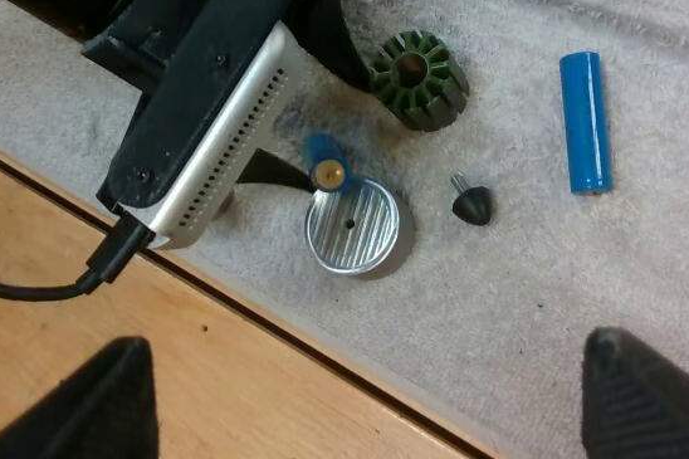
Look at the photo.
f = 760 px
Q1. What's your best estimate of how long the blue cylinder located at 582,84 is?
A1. 0.065 m.

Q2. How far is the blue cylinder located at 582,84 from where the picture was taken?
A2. 0.355 m.

